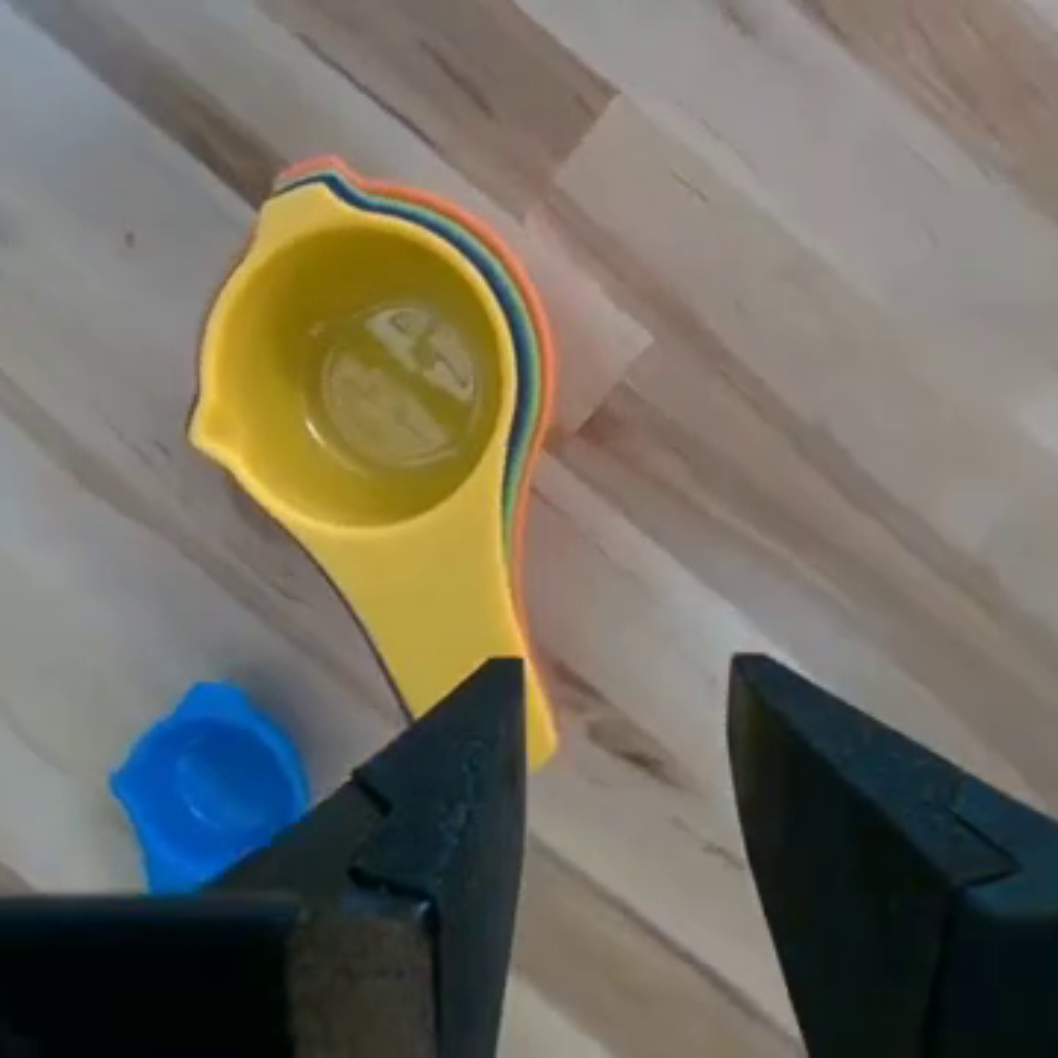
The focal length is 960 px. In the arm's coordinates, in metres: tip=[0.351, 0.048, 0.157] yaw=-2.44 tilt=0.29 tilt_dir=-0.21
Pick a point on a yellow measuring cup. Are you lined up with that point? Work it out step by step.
Yellow measuring cup: pixel (357, 398)
Going straight down, the gripper lands at: (689, 520)
Error right in the image ~ -0.086 m
Error up in the image ~ 0.033 m
Image right, in the arm's axes = (cos(yaw), sin(yaw)) = (cos(-2.44), sin(-2.44)) = (-0.764, -0.645)
Image up, in the arm's axes = (-sin(yaw), cos(yaw)) = (0.645, -0.764)
Move = error right * image right + error up * image up = -0.086 * (-0.764, -0.645) + 0.033 * (0.645, -0.764) = (0.087, 0.030) m
New position = tip + move = (0.351, 0.048) + (0.087, 0.030) = (0.438, 0.078) m
Length of the move = sqrt(0.087**2 + 0.030**2) = 0.092 m
Lined up (within 0.02 m)? 0.092 >= 0.02, so no
